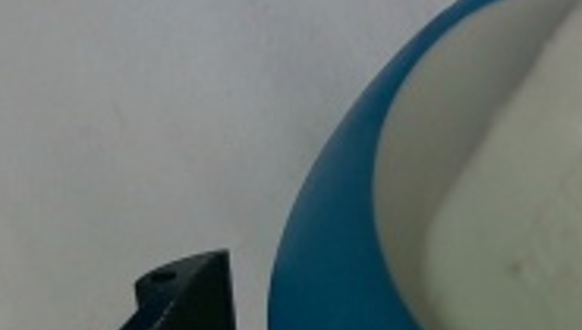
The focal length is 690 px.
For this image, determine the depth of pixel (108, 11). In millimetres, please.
275 millimetres

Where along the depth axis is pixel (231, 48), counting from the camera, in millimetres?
263 millimetres

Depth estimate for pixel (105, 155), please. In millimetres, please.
262 millimetres

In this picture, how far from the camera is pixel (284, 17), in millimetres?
263 millimetres

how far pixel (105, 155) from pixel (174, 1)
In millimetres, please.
62 millimetres

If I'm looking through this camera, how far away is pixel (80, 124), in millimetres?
266 millimetres

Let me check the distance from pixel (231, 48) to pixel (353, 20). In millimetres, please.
46 millimetres

